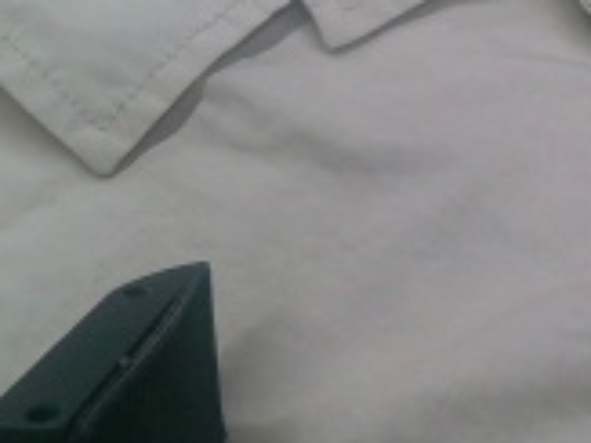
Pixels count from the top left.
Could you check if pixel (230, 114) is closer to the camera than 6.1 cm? No.
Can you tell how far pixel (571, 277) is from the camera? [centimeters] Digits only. 10.2
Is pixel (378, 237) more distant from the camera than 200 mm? No.
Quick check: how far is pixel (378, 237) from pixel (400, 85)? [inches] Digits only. 1.1
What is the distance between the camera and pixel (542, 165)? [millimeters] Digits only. 113
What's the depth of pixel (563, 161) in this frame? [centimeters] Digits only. 11.2
